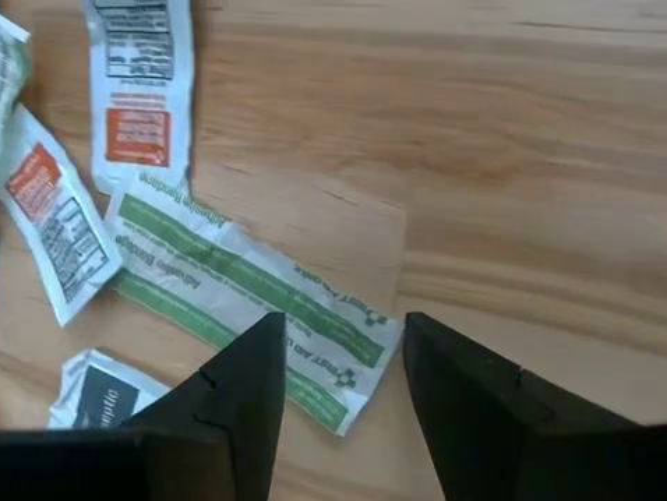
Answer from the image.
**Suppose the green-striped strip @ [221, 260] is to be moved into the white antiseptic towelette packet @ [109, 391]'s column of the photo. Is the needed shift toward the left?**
yes

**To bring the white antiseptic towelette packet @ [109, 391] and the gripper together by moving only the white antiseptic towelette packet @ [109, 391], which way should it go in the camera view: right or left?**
right

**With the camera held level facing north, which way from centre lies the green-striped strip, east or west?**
west

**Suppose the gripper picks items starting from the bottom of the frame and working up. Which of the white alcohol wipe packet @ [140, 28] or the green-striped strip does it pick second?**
the white alcohol wipe packet

